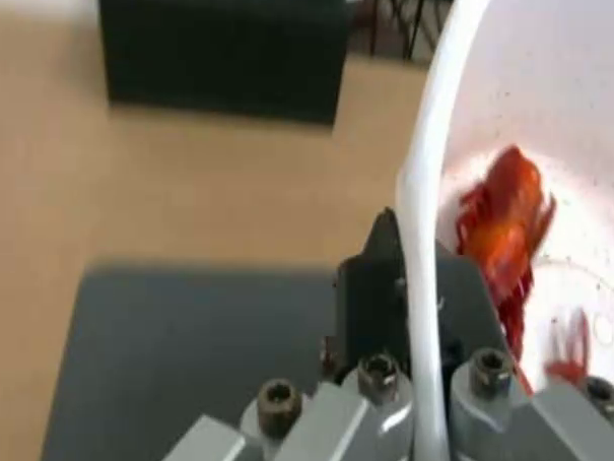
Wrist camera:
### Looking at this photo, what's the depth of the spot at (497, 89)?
19.2 centimetres

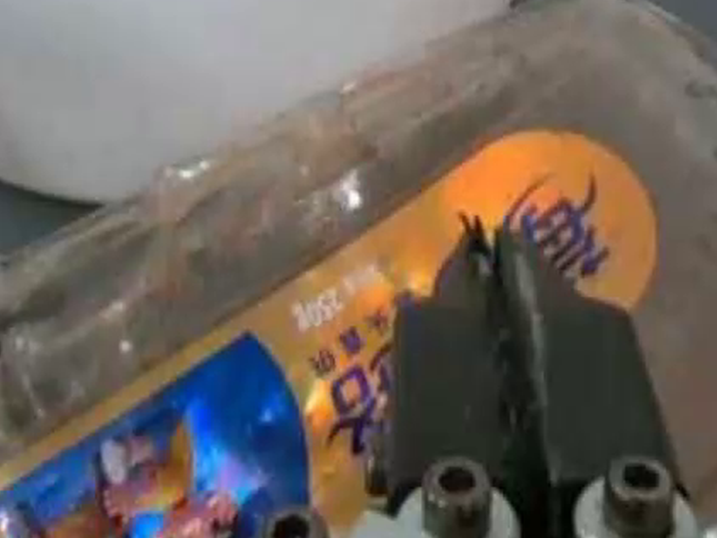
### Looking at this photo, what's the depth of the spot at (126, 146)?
18.4 centimetres

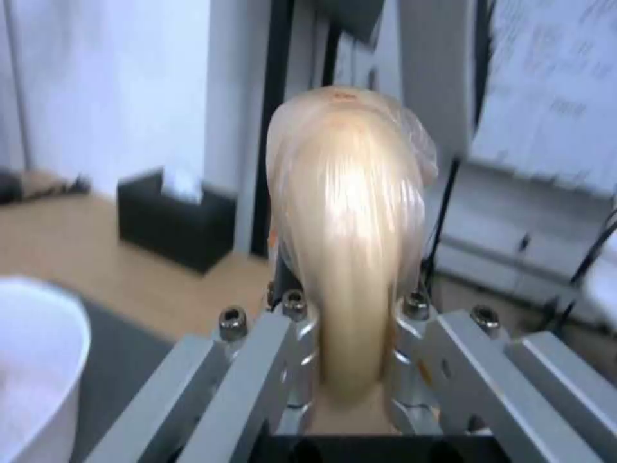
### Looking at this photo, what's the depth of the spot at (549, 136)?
213.4 centimetres

